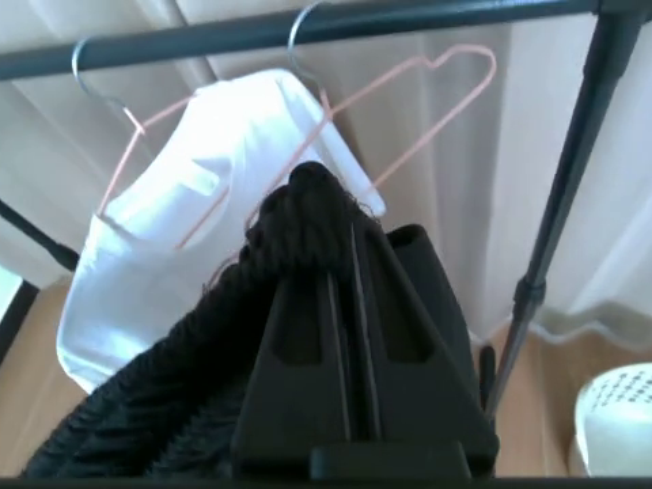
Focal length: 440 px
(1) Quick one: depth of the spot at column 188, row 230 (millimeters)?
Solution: Its depth is about 485 millimeters.
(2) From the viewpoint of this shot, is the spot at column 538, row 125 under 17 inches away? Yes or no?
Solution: No.
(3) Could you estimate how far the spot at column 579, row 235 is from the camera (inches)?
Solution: 34.5 inches.
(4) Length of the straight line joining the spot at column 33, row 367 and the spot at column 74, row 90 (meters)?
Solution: ~1.313 meters
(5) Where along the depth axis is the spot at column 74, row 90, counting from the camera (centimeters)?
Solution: Its depth is about 72.0 centimeters.
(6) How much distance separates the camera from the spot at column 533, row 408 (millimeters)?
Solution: The spot at column 533, row 408 sits about 1194 millimeters away.
